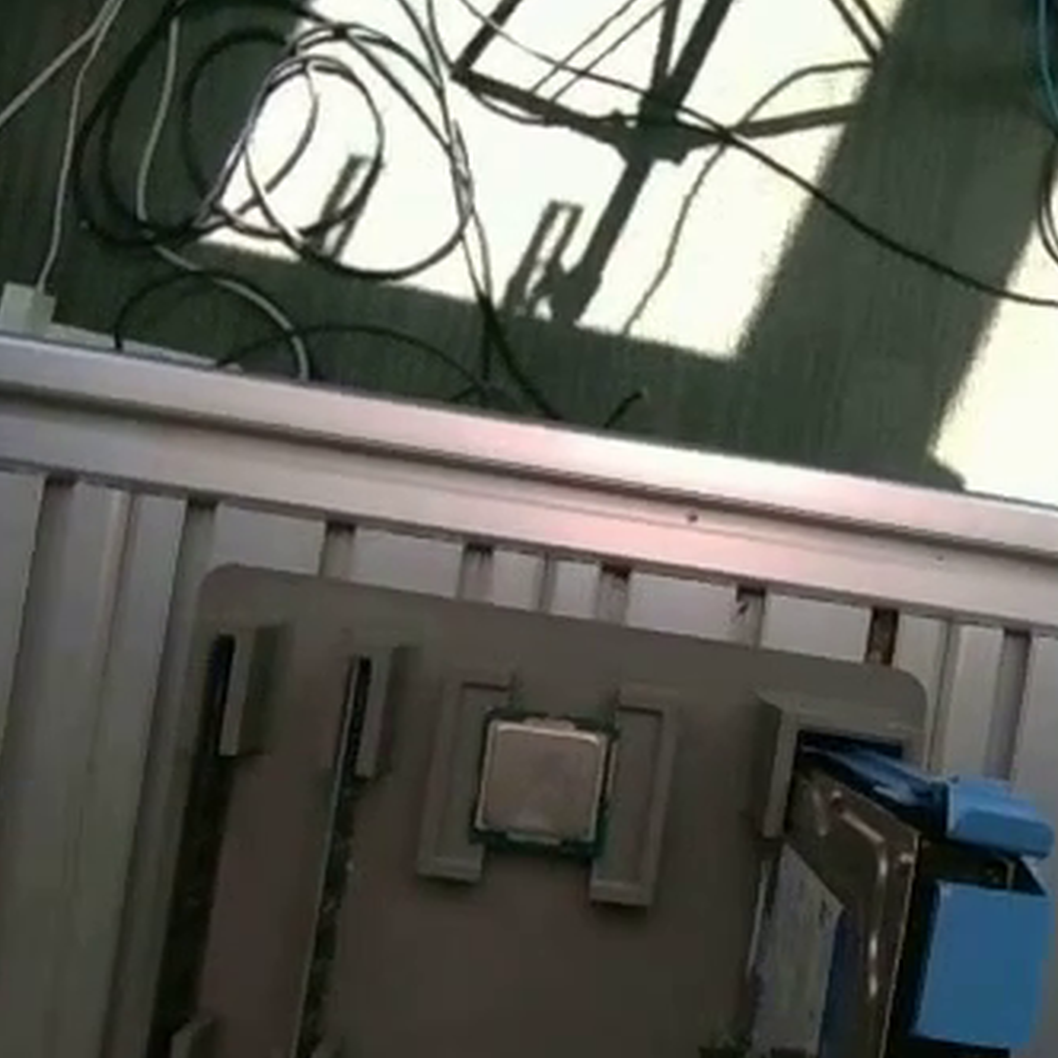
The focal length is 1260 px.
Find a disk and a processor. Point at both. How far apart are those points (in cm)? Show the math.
Disk: at (833, 906), depth: about 26.1 cm
Processor: at (536, 782), depth: about 34.4 cm
Gap in the image plane: about 7.3 cm
Depth gap = 34.4 - 26.1 = 8.3 cm
Straight-line distance = sqrt(gap in the image plane^2 + depth gap^2) = sqrt(7.3^2 + 8.3^2) = 11.1 cm
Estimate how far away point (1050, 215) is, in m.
1.233
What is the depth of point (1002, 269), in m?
1.231
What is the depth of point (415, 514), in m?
0.363
